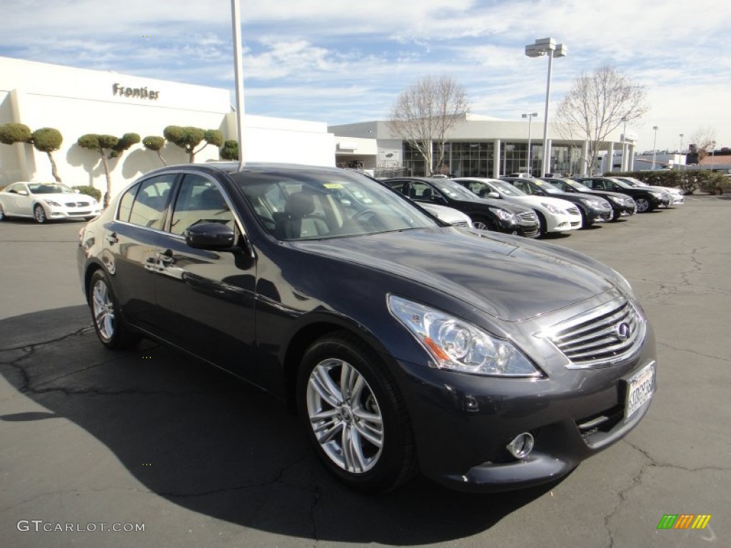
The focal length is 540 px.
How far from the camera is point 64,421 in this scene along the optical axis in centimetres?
357

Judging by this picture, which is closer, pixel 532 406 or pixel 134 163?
pixel 532 406

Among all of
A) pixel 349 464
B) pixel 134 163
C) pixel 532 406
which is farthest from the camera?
pixel 134 163

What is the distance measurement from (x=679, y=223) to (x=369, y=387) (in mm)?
18099

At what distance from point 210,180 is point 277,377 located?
61.1 inches

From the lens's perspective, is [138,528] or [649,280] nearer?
[138,528]

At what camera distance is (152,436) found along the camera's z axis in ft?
11.0

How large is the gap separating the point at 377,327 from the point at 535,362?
2.31 feet

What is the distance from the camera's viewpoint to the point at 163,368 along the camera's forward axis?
4.52m

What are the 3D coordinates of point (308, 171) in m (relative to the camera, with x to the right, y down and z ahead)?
(-0.44, -0.80, 4.22)

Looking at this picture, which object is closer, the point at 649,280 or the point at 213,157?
the point at 649,280

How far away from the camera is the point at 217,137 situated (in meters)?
30.9

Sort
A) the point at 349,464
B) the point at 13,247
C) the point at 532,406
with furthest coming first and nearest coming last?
the point at 13,247
the point at 349,464
the point at 532,406

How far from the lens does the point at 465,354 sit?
7.64 ft

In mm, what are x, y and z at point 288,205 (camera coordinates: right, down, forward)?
(-517, -460, 3625)

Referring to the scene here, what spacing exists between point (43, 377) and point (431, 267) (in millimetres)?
3387

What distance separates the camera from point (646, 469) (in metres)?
2.93

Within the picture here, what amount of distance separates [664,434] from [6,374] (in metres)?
4.88

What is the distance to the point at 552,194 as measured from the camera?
56.2 ft

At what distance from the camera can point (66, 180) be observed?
85.3ft

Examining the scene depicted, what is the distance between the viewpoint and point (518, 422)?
2246mm

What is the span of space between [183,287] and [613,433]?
9.01ft

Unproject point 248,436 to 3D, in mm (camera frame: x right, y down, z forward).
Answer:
(-719, 1001, 3346)
